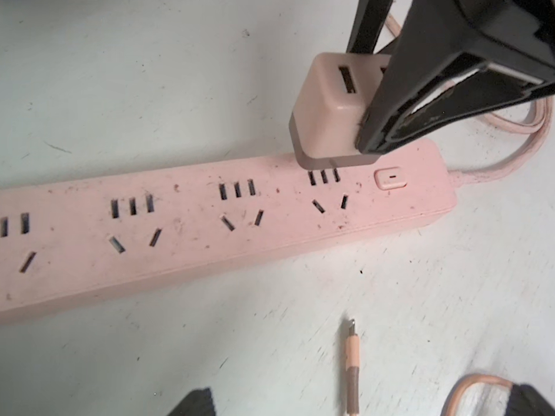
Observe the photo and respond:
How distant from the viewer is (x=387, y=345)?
199 millimetres

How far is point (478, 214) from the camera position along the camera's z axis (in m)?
0.23

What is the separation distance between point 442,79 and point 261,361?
141 millimetres

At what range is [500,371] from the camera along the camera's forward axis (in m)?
0.20

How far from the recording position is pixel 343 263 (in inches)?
8.32

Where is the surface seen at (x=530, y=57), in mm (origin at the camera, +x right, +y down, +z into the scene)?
(66, -37, 90)

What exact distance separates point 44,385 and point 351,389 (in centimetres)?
12.2

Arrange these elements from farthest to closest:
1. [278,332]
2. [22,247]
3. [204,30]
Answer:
[204,30] → [278,332] → [22,247]

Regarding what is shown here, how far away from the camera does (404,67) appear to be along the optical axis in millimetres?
113

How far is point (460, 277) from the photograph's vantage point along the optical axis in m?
0.22

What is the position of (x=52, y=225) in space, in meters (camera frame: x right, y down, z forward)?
(-0.083, 0.006, 0.176)

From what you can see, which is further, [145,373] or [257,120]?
[257,120]

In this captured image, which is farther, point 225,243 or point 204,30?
point 204,30

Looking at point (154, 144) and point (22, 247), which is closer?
point (22, 247)

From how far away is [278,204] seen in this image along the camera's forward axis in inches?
7.43

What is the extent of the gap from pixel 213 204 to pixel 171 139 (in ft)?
0.19

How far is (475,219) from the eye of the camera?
0.23 meters

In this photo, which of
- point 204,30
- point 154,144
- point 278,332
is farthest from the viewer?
point 204,30

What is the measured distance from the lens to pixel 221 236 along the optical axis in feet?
0.59

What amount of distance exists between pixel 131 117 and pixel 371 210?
13.3cm

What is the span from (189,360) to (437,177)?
0.15 m

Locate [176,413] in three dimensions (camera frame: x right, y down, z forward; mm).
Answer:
(-20, 40, 92)
